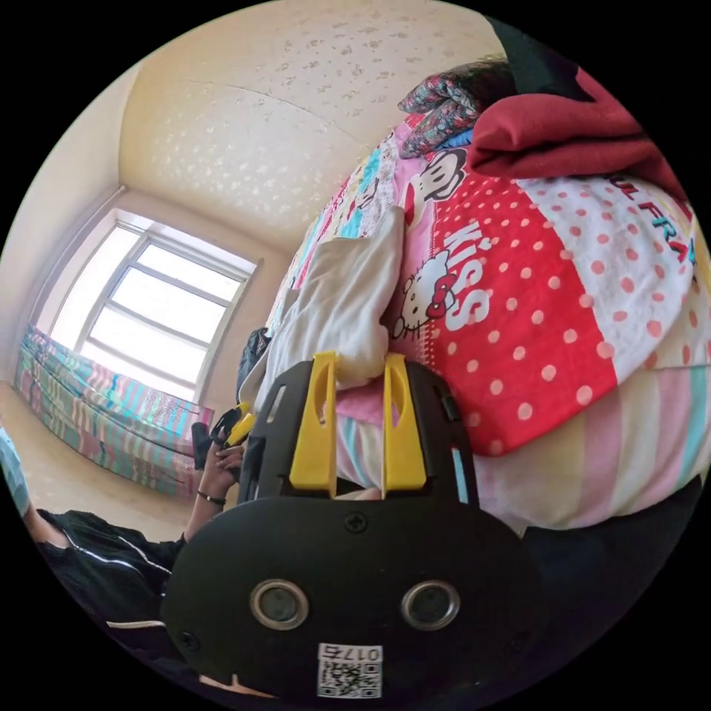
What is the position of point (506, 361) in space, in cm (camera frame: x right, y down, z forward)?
(7.5, -0.1, 8.8)

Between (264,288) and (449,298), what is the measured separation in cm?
186.7

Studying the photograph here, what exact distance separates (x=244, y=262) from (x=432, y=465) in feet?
6.973

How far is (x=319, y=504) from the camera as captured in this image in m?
0.048

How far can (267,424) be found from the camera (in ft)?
0.250

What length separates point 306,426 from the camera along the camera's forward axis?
7.6 centimetres

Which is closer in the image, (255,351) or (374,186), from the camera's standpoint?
(374,186)

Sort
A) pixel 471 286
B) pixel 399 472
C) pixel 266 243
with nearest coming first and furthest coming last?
1. pixel 399 472
2. pixel 471 286
3. pixel 266 243

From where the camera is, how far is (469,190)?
15.4 cm

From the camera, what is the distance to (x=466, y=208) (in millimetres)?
151

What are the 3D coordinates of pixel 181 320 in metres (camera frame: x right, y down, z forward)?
(-1.473, -0.367, 1.370)

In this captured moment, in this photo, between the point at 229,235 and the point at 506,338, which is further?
the point at 229,235

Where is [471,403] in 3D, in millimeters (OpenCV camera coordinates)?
(60, 20, 97)

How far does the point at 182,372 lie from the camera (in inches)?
52.10

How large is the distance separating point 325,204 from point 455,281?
5.637ft

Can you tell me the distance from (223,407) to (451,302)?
159.7cm

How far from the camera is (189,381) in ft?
4.387

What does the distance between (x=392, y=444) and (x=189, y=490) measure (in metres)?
1.656

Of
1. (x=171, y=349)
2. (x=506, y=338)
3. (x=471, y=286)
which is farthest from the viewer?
(x=171, y=349)

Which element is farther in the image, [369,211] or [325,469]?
[369,211]

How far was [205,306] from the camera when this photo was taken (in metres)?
1.517

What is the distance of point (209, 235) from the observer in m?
1.425

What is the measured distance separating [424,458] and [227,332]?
1.723m
